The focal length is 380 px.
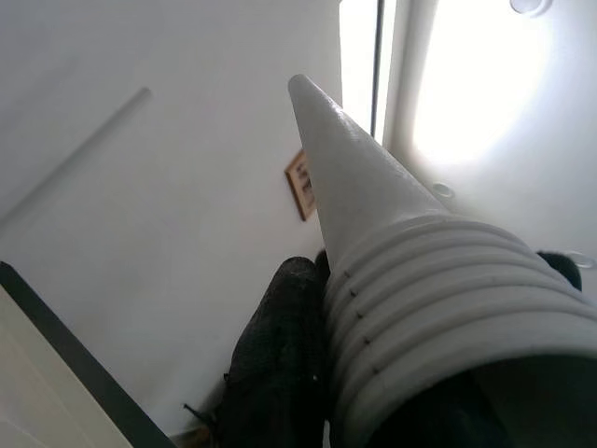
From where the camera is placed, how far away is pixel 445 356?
0.060 metres

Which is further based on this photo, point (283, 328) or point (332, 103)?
point (332, 103)

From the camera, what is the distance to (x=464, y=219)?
7.1 cm

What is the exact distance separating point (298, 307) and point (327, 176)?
46mm

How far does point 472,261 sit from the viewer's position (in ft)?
0.225

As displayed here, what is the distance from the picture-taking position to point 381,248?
6.9 cm

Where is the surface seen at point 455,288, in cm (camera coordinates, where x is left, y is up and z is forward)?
(-2.7, -1.2, 6.7)

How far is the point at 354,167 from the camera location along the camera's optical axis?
9.8 centimetres

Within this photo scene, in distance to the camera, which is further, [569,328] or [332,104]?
[332,104]

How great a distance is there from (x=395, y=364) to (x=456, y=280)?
0.060 feet

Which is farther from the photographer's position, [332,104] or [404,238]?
[332,104]

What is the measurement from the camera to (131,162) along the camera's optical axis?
2.841ft

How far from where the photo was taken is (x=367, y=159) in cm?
10.0

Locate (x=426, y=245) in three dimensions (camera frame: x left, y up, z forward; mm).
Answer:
(-22, -4, 67)

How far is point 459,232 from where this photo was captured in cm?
6.9

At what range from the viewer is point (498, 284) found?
69 mm

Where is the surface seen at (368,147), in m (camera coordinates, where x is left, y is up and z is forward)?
(-0.018, 0.021, 0.106)
